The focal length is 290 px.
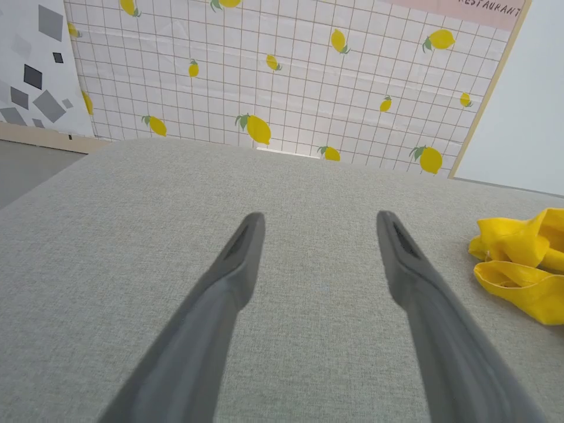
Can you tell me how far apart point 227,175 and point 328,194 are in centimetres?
12.9

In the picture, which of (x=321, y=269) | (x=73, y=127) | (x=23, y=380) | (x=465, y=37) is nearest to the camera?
(x=23, y=380)

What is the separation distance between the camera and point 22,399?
0.540ft

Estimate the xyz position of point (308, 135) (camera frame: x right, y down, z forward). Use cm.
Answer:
(8.5, -25.4, 93.8)

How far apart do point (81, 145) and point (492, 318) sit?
1281 mm

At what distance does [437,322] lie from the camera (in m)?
0.06

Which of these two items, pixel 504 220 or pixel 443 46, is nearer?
pixel 504 220

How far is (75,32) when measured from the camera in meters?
0.85

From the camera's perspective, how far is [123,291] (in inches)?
8.74

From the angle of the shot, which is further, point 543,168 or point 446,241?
point 543,168

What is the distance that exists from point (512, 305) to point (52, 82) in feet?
4.21

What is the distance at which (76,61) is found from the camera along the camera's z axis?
0.90 m

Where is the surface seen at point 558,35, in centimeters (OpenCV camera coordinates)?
(90.1, -57.6, 80.1)

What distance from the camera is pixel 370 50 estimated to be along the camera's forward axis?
2.533 ft

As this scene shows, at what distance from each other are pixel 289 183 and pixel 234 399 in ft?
0.81

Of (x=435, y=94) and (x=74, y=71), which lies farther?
(x=74, y=71)

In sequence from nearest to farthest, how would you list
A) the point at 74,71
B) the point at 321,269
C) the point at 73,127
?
the point at 321,269, the point at 74,71, the point at 73,127

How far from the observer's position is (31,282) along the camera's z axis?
0.23m

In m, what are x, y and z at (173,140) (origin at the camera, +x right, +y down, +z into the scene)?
(-0.174, -0.116, 0.475)

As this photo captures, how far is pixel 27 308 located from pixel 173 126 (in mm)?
876

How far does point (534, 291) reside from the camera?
0.21 meters

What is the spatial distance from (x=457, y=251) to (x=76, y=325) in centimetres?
32.4

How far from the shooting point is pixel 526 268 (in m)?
0.22
